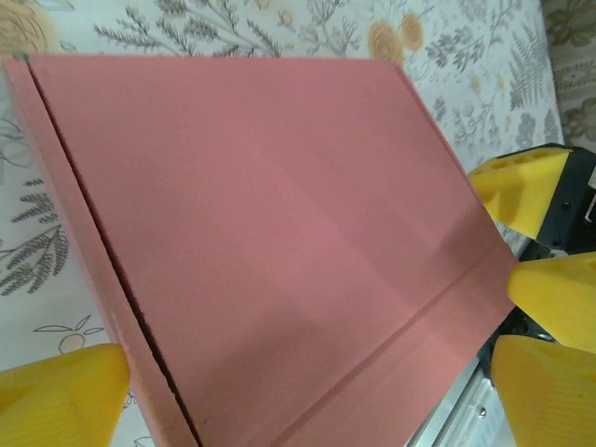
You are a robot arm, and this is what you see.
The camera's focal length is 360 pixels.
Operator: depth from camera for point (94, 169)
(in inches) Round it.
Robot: about 4 inches
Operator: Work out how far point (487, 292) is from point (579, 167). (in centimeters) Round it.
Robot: about 10 centimeters
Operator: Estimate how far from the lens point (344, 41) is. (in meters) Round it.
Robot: about 0.23 meters
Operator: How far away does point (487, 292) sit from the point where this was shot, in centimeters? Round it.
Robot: about 18 centimeters
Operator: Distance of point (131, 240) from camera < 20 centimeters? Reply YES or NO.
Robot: YES
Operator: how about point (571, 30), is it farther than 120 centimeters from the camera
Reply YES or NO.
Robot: NO
